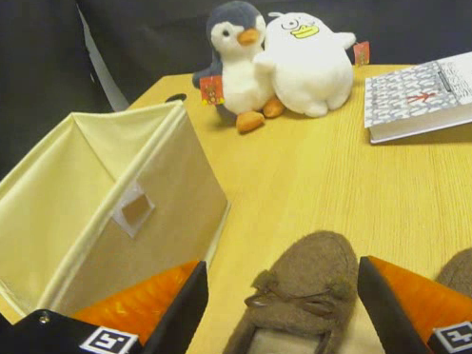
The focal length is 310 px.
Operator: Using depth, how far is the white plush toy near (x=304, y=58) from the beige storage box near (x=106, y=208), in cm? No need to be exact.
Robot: Estimated: 39cm.
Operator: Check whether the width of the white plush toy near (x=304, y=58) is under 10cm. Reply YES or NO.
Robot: NO
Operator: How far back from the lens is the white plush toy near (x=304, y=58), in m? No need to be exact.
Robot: 0.48m.
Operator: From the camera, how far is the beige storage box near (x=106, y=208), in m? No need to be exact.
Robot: 0.19m, roughly.
